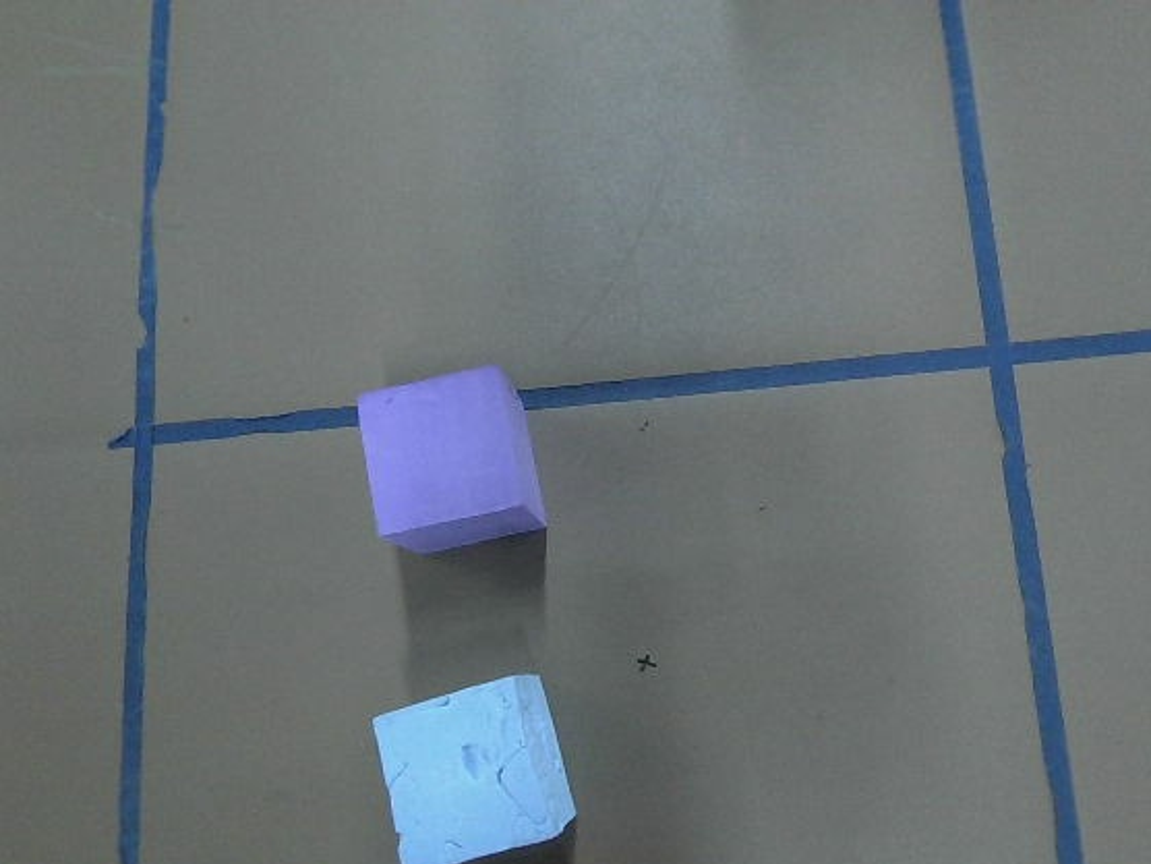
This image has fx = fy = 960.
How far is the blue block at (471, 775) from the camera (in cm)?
35.5
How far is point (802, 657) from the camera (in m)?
0.411
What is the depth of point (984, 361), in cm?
42.7
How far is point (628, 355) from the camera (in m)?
0.444
